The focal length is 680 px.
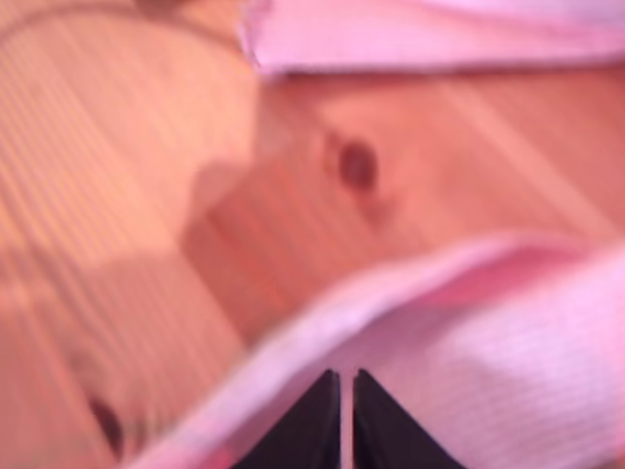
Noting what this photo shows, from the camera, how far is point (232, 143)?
8.20 inches

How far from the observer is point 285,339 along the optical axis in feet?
0.548

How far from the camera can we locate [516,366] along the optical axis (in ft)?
0.486

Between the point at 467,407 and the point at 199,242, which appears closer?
the point at 467,407

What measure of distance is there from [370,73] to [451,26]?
27 mm

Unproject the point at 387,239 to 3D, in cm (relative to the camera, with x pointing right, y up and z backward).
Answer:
(2.0, -0.1, -18.3)

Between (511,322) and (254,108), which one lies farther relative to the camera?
(254,108)

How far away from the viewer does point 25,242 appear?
0.711ft

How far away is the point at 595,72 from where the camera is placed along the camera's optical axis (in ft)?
0.601

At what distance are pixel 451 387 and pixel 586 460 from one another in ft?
0.105

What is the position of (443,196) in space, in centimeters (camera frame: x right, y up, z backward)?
(3.5, 1.0, -18.3)

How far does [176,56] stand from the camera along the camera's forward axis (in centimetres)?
22.7

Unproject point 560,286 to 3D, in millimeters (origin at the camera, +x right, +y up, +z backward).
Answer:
(54, -11, -148)

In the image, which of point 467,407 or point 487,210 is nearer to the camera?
point 467,407

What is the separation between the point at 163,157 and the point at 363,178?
0.212ft

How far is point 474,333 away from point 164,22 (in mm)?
151

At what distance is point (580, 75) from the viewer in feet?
0.604

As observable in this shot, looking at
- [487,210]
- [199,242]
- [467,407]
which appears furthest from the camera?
[199,242]

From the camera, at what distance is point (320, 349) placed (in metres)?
0.162

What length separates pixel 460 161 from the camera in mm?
185

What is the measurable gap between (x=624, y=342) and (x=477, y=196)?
0.180 feet

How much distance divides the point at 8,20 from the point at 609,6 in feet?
0.671

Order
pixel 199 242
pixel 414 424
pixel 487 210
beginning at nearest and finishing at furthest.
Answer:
1. pixel 414 424
2. pixel 487 210
3. pixel 199 242
